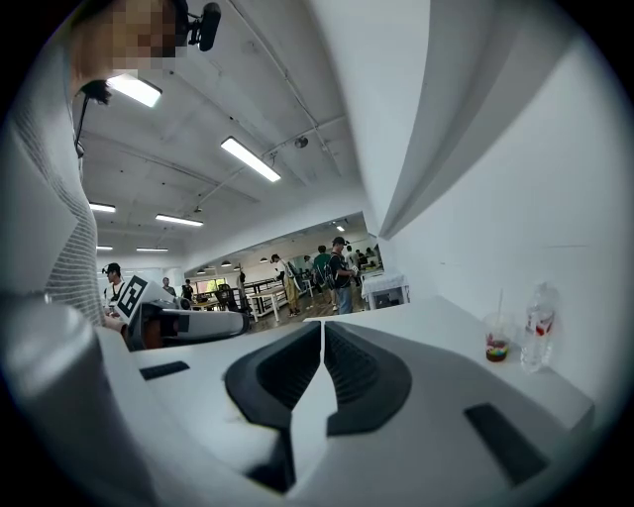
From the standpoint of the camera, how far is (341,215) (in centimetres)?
342.2

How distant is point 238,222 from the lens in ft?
14.122

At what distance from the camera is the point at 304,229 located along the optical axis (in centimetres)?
374.7

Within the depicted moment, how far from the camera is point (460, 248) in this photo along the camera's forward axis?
1.750 ft

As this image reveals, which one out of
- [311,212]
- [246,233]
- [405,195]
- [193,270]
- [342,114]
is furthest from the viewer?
[193,270]

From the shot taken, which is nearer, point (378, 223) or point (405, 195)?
point (405, 195)

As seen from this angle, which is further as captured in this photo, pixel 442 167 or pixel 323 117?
pixel 323 117

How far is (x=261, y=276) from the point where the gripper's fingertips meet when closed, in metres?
5.878

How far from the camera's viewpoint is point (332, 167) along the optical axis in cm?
322.9

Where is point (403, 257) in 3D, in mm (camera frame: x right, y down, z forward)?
(1076, 109, 1829)

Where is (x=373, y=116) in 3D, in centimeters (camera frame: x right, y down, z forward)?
(29.0, -75.1, 64.7)

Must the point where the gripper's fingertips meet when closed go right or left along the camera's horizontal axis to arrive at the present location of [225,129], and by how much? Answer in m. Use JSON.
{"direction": "left", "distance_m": 1.488}

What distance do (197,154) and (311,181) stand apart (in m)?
2.578

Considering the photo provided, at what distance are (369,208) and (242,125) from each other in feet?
9.355

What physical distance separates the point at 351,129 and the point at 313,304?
4.513 meters

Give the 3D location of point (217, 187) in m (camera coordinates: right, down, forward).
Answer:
(-2.055, -1.220, 2.449)

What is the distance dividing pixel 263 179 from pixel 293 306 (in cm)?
337.8

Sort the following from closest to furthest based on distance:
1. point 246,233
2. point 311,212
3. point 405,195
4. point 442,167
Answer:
point 442,167, point 405,195, point 311,212, point 246,233

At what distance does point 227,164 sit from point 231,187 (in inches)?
29.40

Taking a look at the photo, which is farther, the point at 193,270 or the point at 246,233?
the point at 193,270

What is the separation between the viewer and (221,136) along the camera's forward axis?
5.835 ft

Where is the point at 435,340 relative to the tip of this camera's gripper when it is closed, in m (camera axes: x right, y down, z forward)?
(0.449, 0.301, 0.341)

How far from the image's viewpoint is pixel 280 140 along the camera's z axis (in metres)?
2.171

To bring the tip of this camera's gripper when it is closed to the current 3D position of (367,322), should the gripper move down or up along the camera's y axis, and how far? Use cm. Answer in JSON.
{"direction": "down", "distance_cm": 38.5}

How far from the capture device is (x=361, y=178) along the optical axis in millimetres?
3281

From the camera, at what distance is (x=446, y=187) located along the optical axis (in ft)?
1.696

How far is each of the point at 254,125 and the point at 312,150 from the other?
114.8 centimetres
